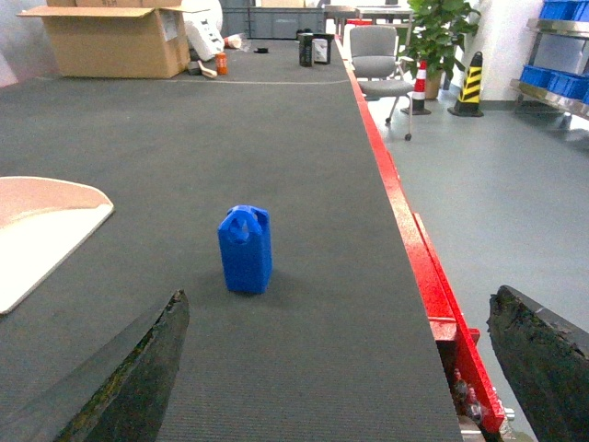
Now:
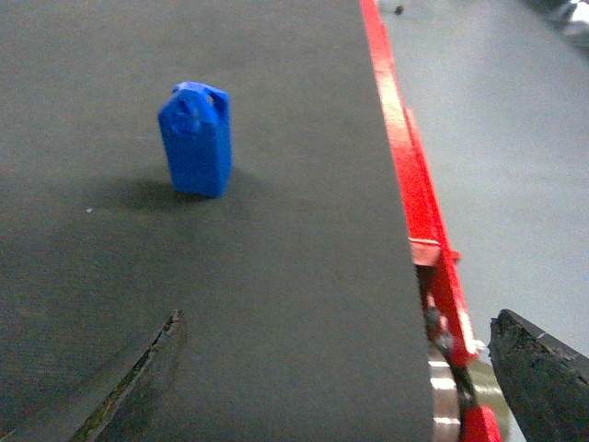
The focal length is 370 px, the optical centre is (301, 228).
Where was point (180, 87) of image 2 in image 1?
[234, 209]
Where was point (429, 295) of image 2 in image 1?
[456, 370]
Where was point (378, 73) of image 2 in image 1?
[388, 188]
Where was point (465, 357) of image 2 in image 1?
[494, 423]
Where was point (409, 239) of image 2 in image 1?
[428, 318]
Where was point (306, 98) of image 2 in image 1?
[329, 212]
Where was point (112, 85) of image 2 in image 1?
[176, 215]
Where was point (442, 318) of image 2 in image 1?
[469, 388]
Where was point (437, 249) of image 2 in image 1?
[455, 325]
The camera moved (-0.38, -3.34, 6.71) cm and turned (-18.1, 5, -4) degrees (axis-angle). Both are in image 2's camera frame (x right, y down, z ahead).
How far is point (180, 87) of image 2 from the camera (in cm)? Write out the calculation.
In image 1: (234, 209)
Lens distortion: small
Without the rotation = (234, 209) rotated by (18.1, -5, 4) degrees = (200, 77)
Parallax in x = 200 - 180 = 20 px
Pixels from centre = 200 - 301 = -101 px
Depth = (focal length * move right - pixels from centre * move ahead) / parallax = (370 * (-0.38) - (-101) * 6.71) / 20 = (-140.6 - (-677.71)) / 20 = 537.11 / 20 = 26.9 cm
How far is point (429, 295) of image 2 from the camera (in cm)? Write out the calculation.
In image 1: (456, 370)
Lens distortion: small
Without the rotation = (456, 370) rotated by (18.1, -5, 4) degrees = (405, 253)
Parallax in y = 253 - 295 = -42 px
Pixels from centre = 253 - 228 = 25 px
Depth = (focal length * move down - pixels from centre * move ahead) / parallax = (370 * (-3.34) - 25 * 6.71) / (-42) = (-1235.8 - 167.75) / (-42) = -1403.55 / (-42) = 33.4 cm
